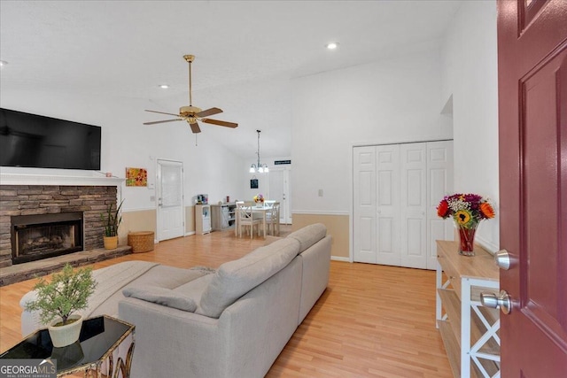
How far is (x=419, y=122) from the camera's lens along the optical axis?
4.17 meters

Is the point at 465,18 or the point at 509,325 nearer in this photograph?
the point at 509,325

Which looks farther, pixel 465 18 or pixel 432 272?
pixel 432 272

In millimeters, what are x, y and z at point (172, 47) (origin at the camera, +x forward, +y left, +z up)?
(3430, 1421, 1811)

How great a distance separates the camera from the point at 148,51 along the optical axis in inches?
138

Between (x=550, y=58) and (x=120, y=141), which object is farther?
(x=120, y=141)

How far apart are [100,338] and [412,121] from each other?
4.48m

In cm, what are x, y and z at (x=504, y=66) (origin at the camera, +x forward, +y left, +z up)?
(82, -67, 37)

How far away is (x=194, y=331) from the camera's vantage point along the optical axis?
4.77 ft

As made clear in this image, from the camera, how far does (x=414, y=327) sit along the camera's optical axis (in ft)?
8.02

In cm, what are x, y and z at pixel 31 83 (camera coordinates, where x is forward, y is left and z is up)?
(398, 374, 156)

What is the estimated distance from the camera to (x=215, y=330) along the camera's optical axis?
1.40 meters

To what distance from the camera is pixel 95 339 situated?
129cm

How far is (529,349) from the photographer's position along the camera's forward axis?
662 millimetres

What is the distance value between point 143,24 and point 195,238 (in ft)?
16.6

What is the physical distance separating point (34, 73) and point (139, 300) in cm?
391

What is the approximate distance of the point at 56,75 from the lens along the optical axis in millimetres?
3850

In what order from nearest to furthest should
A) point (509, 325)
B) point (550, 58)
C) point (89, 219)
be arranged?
point (550, 58) → point (509, 325) → point (89, 219)

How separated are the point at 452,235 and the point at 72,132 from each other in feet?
21.0

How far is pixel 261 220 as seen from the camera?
710 centimetres

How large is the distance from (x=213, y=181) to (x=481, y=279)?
761cm

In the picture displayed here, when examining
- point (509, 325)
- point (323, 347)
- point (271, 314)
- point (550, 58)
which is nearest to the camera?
point (550, 58)

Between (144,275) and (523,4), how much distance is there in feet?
10.3
